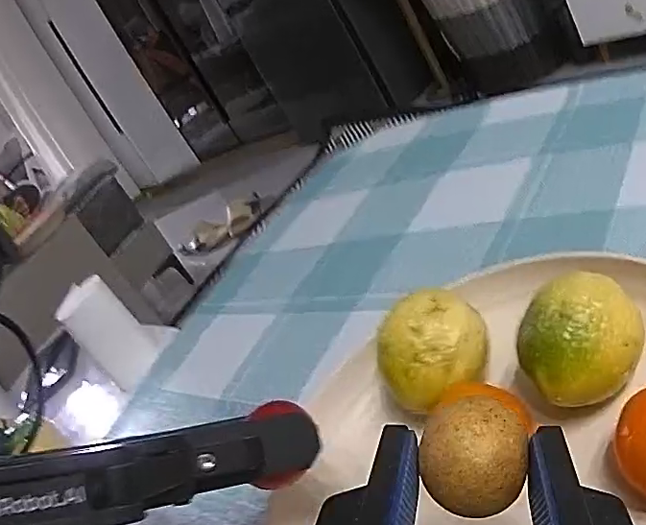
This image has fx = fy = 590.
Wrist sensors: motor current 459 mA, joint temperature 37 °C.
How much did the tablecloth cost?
Can't tell from the photo.
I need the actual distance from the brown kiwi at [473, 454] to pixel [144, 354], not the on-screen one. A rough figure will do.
Best guess: 25 inches.
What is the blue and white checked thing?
A tablecloth
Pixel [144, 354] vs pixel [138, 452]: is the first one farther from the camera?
Yes
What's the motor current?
The motor current is 459 mA.
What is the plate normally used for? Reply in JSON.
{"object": "plate", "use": "holding or serving food"}
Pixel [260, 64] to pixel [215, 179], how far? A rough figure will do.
About 29 inches apart.
